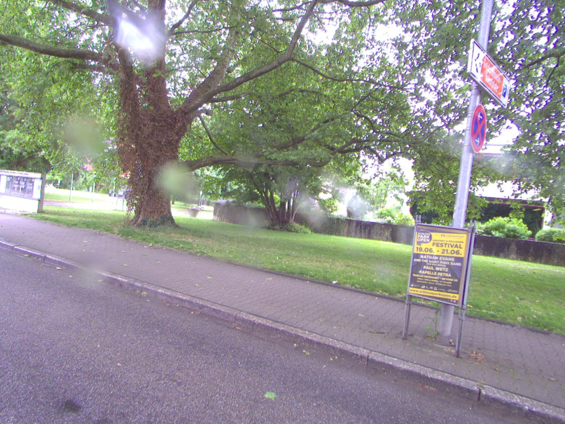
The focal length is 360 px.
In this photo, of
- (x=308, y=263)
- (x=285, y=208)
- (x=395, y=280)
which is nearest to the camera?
(x=395, y=280)

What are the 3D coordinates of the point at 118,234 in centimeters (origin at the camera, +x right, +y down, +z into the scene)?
(-540, 70, 1146)

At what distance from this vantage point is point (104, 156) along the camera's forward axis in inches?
794

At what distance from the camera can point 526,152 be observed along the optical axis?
20.2ft

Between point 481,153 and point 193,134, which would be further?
point 193,134

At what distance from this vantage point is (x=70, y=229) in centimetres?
1237

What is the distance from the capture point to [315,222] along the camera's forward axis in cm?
2720

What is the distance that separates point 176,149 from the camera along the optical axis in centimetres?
1390

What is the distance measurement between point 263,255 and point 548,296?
718cm

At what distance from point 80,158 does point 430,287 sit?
22.0 meters

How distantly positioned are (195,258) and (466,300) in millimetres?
6639

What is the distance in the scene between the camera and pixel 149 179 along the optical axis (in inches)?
515

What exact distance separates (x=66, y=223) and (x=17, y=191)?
6261 millimetres

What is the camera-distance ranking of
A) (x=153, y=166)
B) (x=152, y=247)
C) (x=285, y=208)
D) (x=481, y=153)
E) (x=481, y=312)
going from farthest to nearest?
1. (x=285, y=208)
2. (x=153, y=166)
3. (x=152, y=247)
4. (x=481, y=312)
5. (x=481, y=153)

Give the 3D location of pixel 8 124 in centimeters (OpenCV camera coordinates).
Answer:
(-2094, -643, 2640)

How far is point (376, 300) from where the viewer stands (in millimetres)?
6842

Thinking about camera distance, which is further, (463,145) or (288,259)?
(288,259)

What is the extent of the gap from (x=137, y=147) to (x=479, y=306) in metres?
11.0

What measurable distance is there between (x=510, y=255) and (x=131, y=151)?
22.5 metres

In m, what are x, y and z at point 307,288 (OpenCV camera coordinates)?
(0.51, 1.50, 7.25)

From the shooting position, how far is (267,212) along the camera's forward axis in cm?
2743

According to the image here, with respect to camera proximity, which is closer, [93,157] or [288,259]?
[288,259]

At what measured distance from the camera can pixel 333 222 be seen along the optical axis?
26.7m
